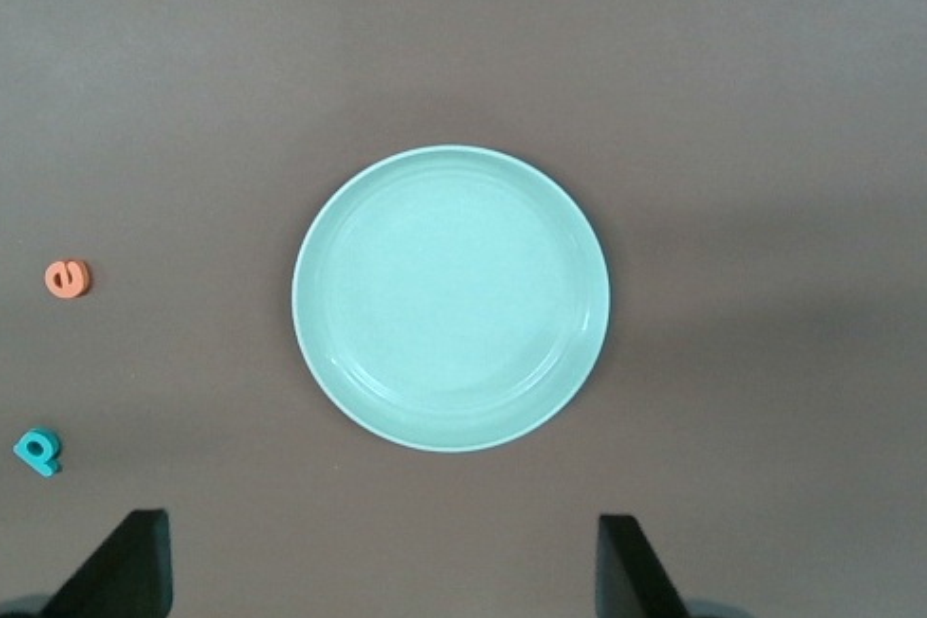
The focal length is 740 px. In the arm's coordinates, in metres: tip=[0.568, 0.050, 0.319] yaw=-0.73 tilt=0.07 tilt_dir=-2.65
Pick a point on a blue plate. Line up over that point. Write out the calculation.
Blue plate: pixel (454, 294)
Where the gripper would land: (429, 266)
Gap right in the picture: about 0.016 m
Gap up in the picture: about -0.019 m
Picture right, in the arm's axes = (cos(yaw), sin(yaw)) = (cos(-0.73), sin(-0.73)) = (0.745, -0.667)
Picture up, in the arm's axes = (-sin(yaw), cos(yaw)) = (0.667, 0.745)
Move = gap right * picture right + gap up * picture up = 0.016 * (0.745, -0.667) + (-0.019) * (0.667, 0.745) = (-0.001, -0.025) m
Goal = tip + move = (0.568, 0.050) + (-0.001, -0.025) = (0.567, 0.025) m
Distance to move = sqrt((-0.001)^2 + (-0.025)^2) = 0.025 m
Lined up before the move (within 0.02 m)? 0.025 >= 0.02, so no
